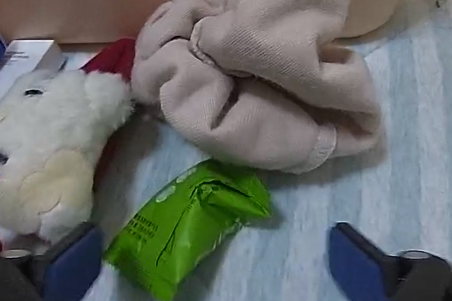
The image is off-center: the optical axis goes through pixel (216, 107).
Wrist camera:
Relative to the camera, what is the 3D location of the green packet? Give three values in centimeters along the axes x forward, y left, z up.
[15.9, 1.0, -3.6]
